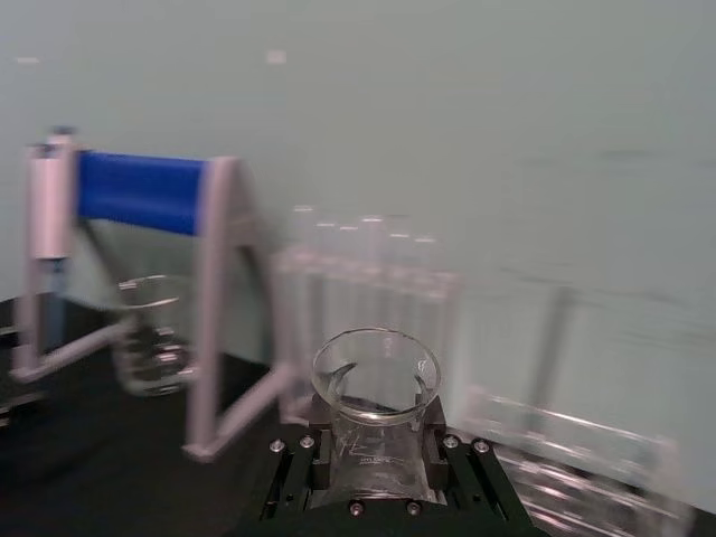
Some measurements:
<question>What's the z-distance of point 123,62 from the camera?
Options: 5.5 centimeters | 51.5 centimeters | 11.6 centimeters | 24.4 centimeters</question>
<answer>51.5 centimeters</answer>
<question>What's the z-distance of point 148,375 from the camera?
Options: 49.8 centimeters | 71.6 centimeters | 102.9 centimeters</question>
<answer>49.8 centimeters</answer>
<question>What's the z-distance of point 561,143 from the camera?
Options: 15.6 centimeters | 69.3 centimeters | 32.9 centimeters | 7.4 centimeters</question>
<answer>32.9 centimeters</answer>
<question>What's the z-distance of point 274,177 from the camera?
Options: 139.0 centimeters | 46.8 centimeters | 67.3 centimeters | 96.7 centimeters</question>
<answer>46.8 centimeters</answer>
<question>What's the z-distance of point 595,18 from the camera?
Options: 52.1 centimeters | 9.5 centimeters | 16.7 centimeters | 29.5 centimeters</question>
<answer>29.5 centimeters</answer>
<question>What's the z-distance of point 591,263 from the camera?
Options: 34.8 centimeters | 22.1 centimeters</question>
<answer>34.8 centimeters</answer>
